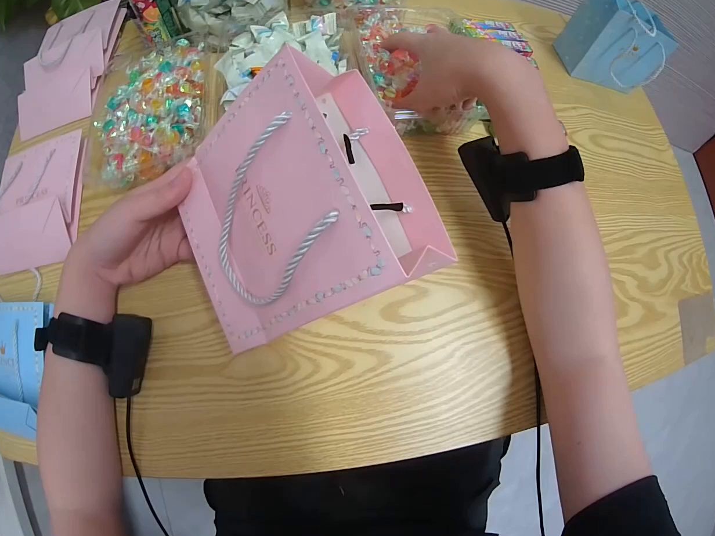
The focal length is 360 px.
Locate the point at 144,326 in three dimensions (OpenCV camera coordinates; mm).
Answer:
(-171, 44, 248)

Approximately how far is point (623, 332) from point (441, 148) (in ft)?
0.93

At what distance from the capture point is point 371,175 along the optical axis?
0.23 m

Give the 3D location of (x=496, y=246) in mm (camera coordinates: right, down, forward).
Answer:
(132, -22, 322)

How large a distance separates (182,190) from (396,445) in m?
0.26

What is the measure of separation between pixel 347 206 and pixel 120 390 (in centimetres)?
23.8

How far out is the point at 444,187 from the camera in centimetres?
33.1

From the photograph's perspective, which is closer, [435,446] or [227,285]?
[227,285]

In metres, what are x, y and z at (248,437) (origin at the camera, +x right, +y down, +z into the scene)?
(-0.091, 0.140, 0.263)

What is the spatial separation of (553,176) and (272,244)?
0.19 m

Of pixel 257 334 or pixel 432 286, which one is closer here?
pixel 257 334

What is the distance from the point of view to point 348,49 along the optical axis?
300mm

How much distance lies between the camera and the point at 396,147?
8.36 inches

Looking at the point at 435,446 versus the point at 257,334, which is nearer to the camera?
the point at 257,334

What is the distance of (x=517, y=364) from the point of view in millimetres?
298

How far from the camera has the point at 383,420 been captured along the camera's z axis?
277 mm

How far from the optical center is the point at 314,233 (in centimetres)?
16.0

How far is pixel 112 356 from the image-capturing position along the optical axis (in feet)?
0.76

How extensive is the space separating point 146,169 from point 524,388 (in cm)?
40.8

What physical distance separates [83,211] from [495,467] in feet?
1.94

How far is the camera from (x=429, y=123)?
324 mm
